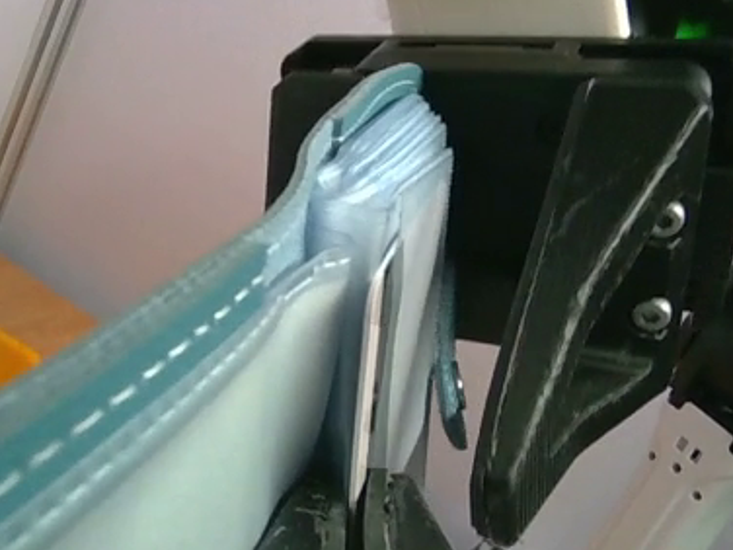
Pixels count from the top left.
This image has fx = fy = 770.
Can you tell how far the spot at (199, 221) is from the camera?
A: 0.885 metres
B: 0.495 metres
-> A
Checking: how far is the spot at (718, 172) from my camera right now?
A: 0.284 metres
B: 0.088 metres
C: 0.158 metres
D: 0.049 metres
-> C
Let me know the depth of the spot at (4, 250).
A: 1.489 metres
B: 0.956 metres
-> B
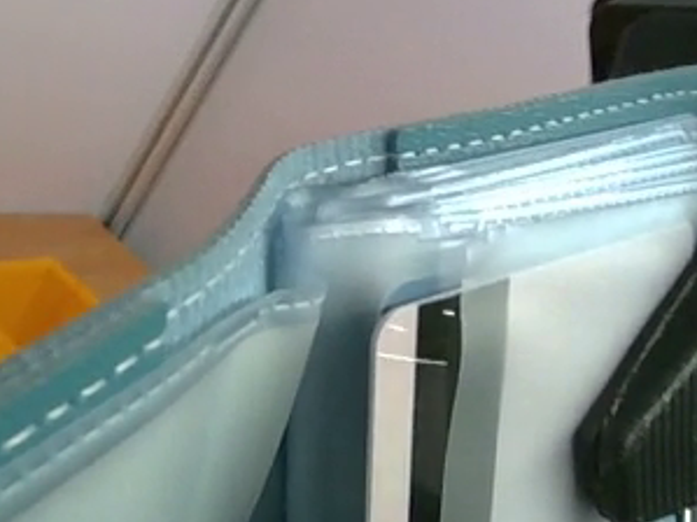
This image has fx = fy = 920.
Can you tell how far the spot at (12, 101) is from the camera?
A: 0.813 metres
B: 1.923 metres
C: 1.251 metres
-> A
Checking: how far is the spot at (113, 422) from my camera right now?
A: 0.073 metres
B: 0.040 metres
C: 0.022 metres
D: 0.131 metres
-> A
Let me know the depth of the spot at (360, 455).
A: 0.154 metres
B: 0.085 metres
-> B
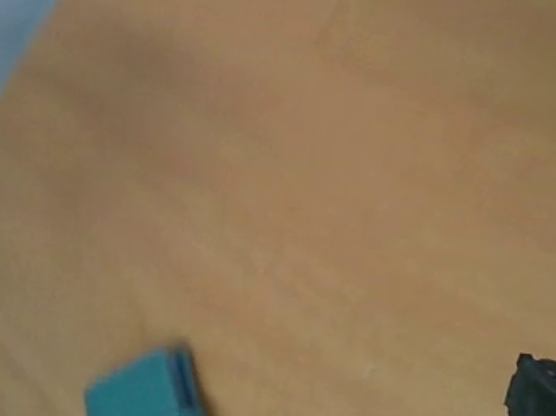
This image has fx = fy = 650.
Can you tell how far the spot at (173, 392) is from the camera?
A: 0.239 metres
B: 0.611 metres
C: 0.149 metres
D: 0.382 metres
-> D
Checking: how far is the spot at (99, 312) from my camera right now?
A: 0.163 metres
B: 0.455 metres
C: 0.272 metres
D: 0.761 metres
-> B
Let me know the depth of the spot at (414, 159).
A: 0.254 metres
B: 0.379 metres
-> B
